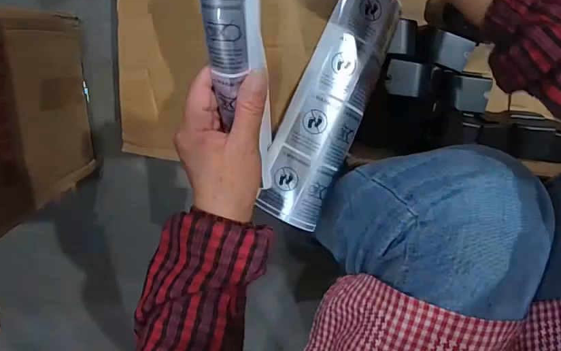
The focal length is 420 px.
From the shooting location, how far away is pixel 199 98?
0.305 m

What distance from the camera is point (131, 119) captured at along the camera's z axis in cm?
47.1

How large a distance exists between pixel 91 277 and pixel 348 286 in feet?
2.133

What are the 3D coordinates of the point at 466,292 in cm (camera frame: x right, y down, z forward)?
(13.0, 8.0, 26.4)

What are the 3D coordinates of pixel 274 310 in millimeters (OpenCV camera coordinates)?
(-12, 266, 795)

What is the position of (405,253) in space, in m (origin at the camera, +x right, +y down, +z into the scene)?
(0.096, 0.059, 0.305)

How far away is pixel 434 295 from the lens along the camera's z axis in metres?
0.279

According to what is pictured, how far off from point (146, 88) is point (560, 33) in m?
0.410

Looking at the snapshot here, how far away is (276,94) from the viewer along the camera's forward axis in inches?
15.84

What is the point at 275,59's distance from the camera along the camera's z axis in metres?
0.396

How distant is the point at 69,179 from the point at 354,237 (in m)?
0.468

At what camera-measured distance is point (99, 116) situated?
0.673 metres

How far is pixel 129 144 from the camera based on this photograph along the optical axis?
18.97 inches

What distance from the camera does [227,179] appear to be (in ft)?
0.989

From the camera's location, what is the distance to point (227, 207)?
0.307m

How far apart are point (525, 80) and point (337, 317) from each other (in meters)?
0.254

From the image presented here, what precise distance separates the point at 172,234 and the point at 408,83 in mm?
392
